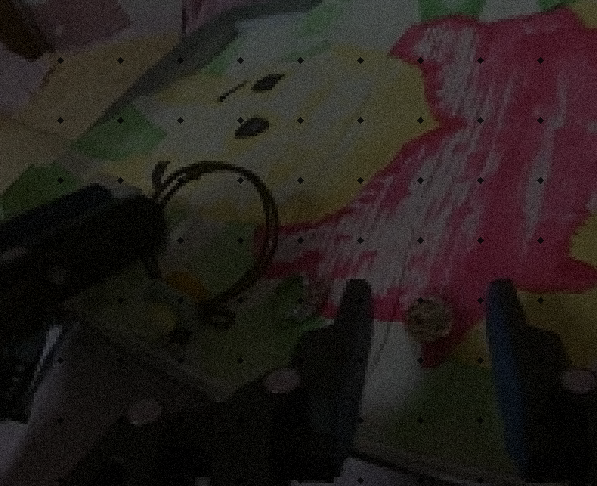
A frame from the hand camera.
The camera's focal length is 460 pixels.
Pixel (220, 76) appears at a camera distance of 31.8 cm.
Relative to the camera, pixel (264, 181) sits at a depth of 22.1 cm.
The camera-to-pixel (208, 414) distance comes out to 8.3 cm.
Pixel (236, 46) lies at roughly 33.4 cm from the camera.
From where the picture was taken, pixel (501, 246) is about 14.9 cm away.
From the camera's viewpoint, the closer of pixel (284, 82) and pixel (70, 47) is pixel (284, 82).
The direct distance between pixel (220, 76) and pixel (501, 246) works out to 24.4 cm.
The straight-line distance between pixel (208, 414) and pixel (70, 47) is 243.1 cm.
